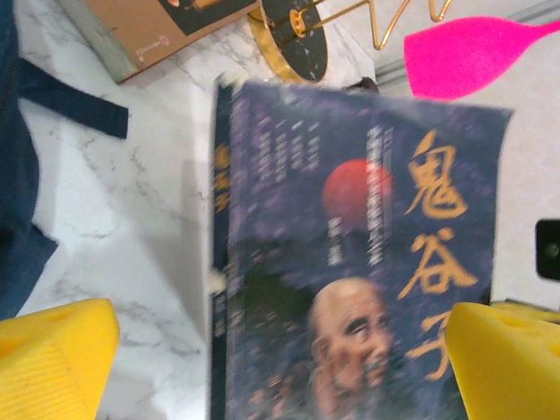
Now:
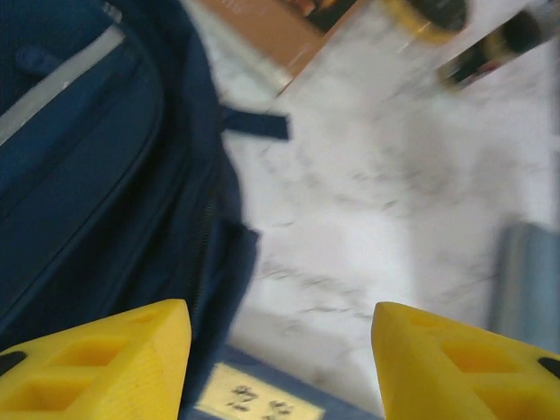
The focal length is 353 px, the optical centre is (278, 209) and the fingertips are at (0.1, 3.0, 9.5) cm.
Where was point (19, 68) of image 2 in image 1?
out of view
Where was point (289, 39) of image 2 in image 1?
[145, 24]
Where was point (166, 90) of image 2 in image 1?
out of view
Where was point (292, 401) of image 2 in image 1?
out of view
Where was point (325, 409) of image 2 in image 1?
out of view
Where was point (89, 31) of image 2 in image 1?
out of view
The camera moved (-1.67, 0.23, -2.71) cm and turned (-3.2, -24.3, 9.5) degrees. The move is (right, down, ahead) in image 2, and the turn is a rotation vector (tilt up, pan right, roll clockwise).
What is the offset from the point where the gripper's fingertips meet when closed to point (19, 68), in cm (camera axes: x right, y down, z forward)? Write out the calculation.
In image 1: out of view, so can't triangulate
Depth by eye ≈ 16.8 cm
Right of the camera ≈ -12.5 cm
Down from the camera ≈ -6.8 cm
From the fingertips = (right, down, depth) - fingertips = (-12.5, -6.8, 16.8) - (0.1, 3.0, 9.5) = (-12.6, -9.8, 7.3) cm
Would the fingertips close on that exact spot? no
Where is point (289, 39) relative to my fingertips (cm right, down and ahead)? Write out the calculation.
In image 1: (145, 24)
Lens distortion: small, but the parallax is too slight for a reliable depth
Depth by eye ≈ 29.8 cm
Right of the camera ≈ 1.0 cm
Down from the camera ≈ -14.5 cm
From the fingertips = (right, down, depth) - fingertips = (1.0, -14.5, 29.8) - (0.1, 3.0, 9.5) = (0.9, -17.5, 20.3) cm
Would the fingertips close on that exact spot? no
